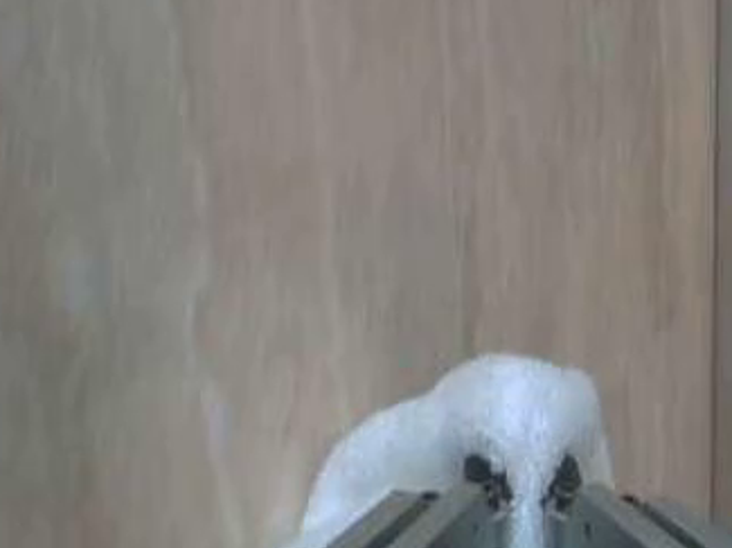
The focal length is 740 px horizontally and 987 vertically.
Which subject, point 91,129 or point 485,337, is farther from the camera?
point 485,337

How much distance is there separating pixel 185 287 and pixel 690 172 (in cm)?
28.7

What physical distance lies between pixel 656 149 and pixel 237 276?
0.235 metres

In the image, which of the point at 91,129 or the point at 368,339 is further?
the point at 368,339

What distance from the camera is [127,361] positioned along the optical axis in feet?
0.656

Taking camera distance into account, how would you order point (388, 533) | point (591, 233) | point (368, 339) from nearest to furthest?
point (388, 533) < point (368, 339) < point (591, 233)

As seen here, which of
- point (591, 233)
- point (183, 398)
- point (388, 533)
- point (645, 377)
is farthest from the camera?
point (645, 377)

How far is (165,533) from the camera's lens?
0.213m

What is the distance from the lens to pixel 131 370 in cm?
20.1

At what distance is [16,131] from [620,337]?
0.277m

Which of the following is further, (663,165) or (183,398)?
(663,165)

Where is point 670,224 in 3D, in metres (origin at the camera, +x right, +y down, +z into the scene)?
(0.165, -0.020, 0.375)

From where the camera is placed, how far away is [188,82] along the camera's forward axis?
0.658ft

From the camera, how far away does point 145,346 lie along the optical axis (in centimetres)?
20.2

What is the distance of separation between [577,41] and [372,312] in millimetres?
134

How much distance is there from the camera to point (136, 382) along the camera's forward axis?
20.2 centimetres

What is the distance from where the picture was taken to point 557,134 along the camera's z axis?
30.4 cm

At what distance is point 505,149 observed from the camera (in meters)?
0.285

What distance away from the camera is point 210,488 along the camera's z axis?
220 mm

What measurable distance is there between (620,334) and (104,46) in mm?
263

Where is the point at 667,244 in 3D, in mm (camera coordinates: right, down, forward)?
(164, -11, 377)

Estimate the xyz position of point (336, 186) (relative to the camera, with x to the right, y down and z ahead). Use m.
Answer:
(-0.008, -0.021, 0.235)

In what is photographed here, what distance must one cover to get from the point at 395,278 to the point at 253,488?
0.226 feet
